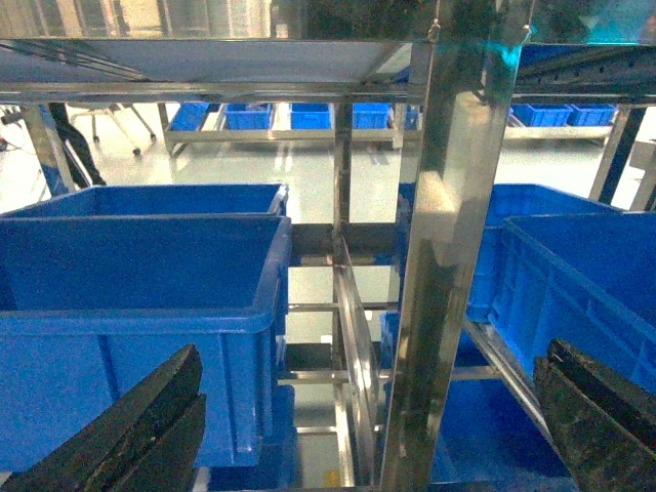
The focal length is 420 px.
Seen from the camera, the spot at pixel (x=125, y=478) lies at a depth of 2.8 inches.
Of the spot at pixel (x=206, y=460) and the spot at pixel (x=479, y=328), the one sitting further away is the spot at pixel (x=479, y=328).
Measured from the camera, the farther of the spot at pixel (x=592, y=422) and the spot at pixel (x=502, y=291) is the spot at pixel (x=502, y=291).
